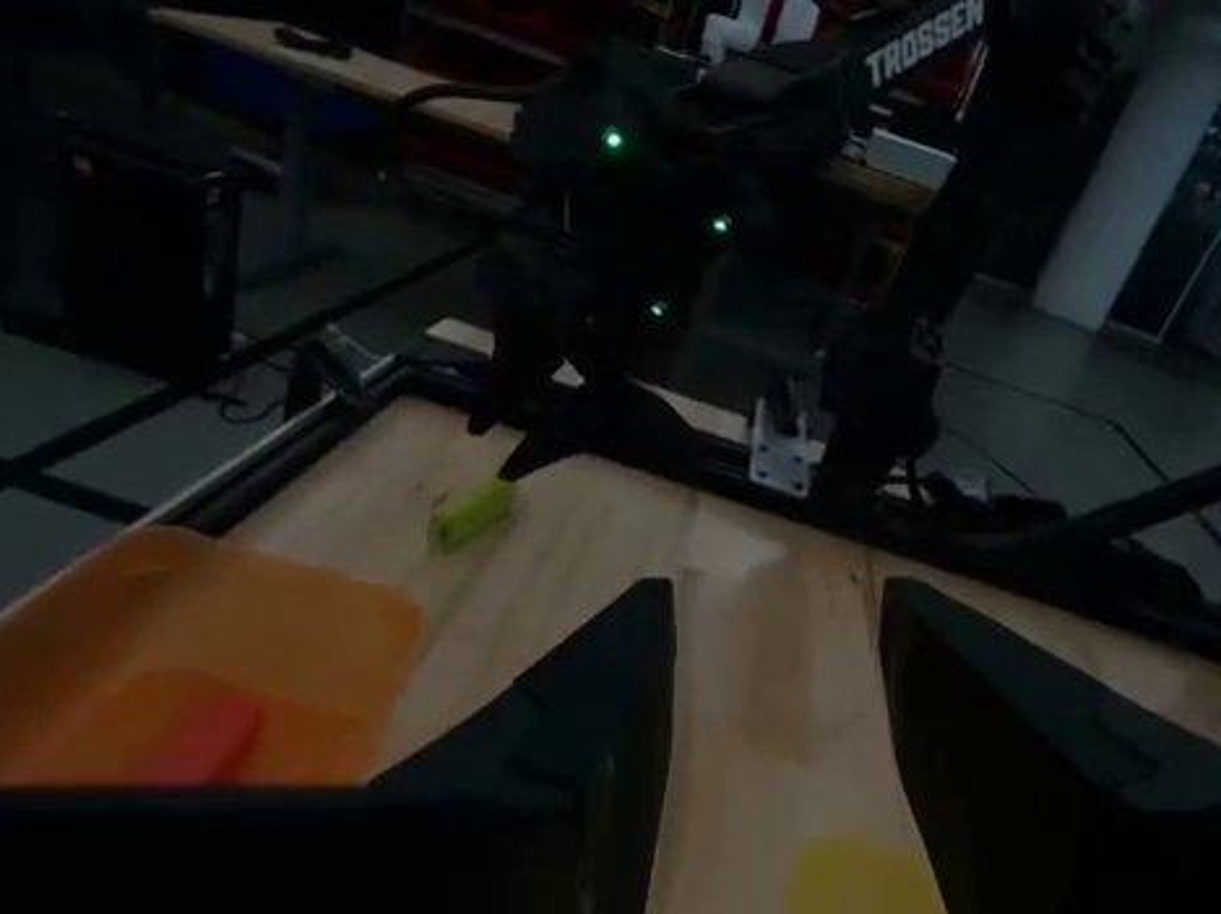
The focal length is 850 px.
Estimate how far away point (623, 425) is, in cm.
47.9
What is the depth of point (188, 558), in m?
0.357
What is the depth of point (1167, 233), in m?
5.340
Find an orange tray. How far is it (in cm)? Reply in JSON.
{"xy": [183, 623], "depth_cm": 36.9}
